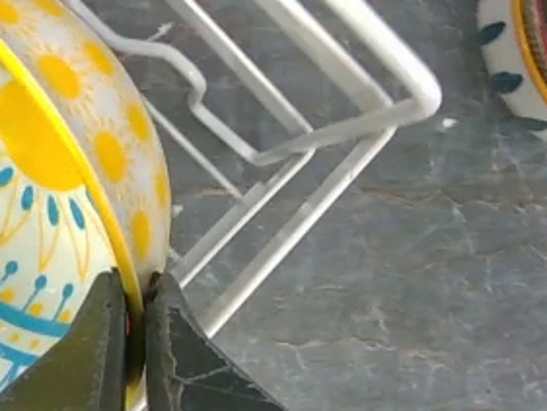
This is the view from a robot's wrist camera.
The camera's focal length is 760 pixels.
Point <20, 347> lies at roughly 18.9 cm from the camera.
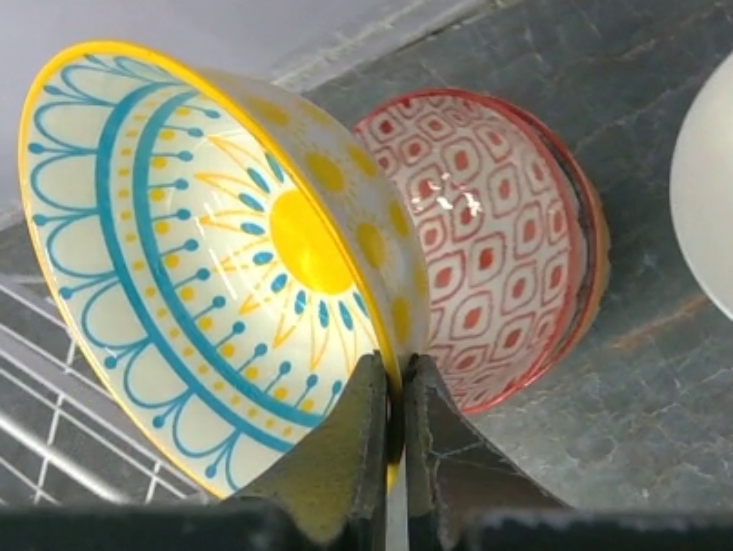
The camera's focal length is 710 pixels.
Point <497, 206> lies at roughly 22.8 cm from the camera.
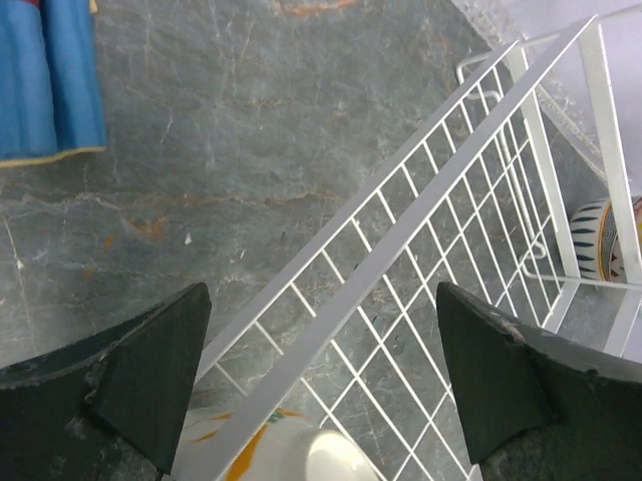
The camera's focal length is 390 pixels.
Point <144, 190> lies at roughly 19.5 cm from the camera.
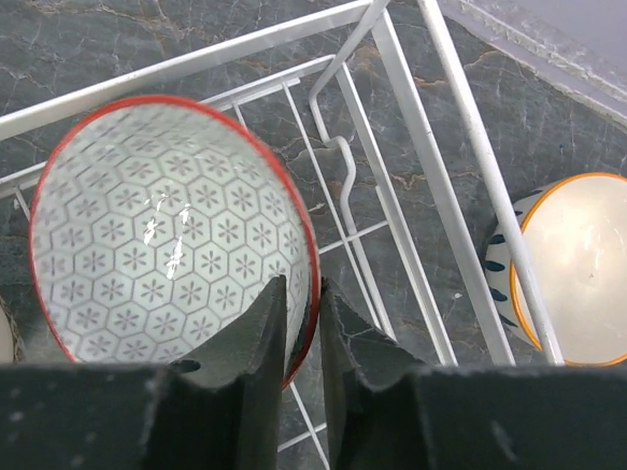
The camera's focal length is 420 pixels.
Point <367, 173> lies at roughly 26.5 cm from the camera.
